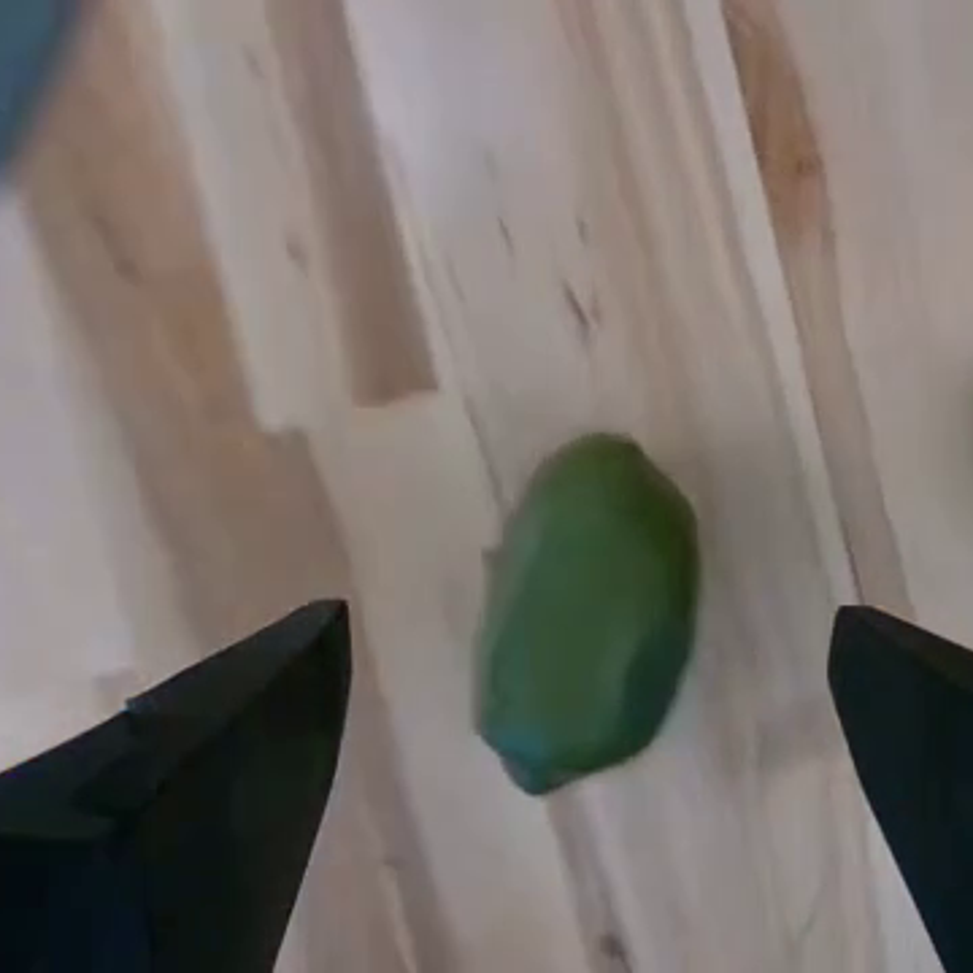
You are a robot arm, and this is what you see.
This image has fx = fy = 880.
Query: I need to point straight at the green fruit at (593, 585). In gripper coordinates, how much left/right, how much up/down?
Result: Shift 0.2 centimeters to the right and 2.1 centimeters down.
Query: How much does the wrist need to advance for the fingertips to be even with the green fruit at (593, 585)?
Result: Around 6.2 centimeters to go.
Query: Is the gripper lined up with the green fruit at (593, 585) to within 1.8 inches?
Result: Yes.
